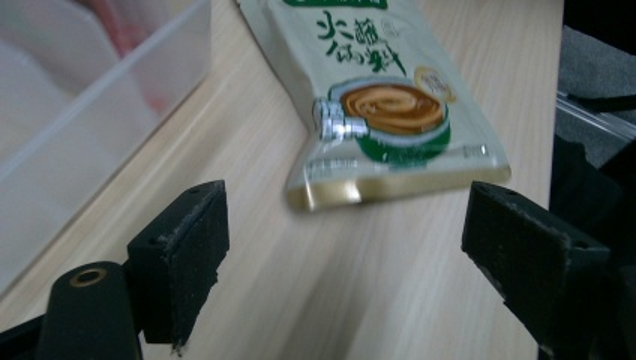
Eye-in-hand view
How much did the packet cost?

I can't tell from the photo.

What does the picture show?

A pale green and white packet with Chinese writing lies on a light wooden surface between two black gripper jaws, with a translucent plastic container at the left.

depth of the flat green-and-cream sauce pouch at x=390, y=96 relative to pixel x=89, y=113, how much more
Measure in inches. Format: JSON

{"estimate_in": 2.6}

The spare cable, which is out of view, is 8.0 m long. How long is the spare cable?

8.0 m

